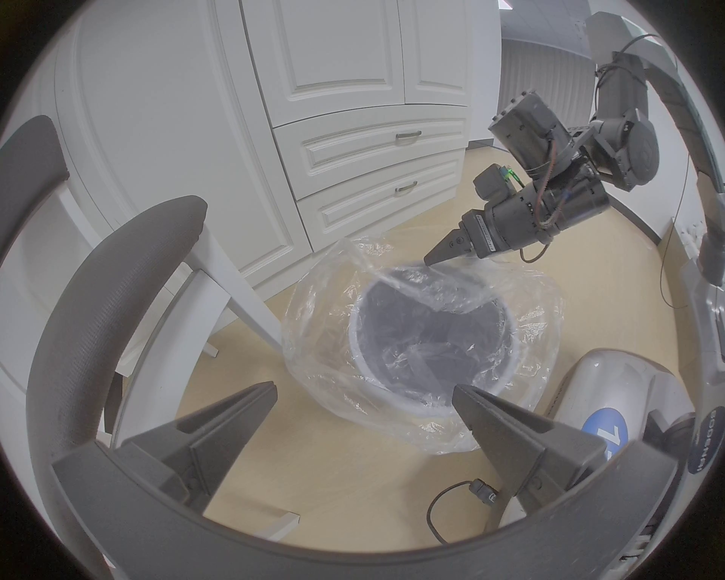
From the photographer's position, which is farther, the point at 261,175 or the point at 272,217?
the point at 272,217

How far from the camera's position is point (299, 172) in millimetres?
415

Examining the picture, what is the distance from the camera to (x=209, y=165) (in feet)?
0.95

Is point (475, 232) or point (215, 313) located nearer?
point (215, 313)

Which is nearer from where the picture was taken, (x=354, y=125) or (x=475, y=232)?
(x=475, y=232)

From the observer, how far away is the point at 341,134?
40.6 cm

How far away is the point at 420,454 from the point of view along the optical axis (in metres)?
0.32

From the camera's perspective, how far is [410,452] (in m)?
0.32

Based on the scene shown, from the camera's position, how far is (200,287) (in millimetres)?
129

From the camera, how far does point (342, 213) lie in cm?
57.4

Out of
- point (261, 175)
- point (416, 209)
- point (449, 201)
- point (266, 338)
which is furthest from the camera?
point (449, 201)

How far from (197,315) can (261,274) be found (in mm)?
440

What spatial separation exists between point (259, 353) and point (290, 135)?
55.2cm

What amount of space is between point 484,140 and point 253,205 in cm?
241.9

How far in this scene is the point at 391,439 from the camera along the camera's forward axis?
0.34 m

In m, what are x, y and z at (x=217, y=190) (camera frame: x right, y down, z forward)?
(-0.307, -0.214, 0.329)

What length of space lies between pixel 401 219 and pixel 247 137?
0.61 meters

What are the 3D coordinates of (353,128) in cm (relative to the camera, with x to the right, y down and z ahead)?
(-2.2, -41.3, 41.0)

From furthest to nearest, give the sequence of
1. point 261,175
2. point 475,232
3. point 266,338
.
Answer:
point 261,175, point 266,338, point 475,232

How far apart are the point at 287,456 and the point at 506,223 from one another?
56.2 cm

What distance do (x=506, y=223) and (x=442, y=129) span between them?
0.66 meters

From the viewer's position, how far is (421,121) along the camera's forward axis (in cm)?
49.6

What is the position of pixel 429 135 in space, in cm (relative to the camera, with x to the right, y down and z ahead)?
(23.2, -53.8, 54.8)
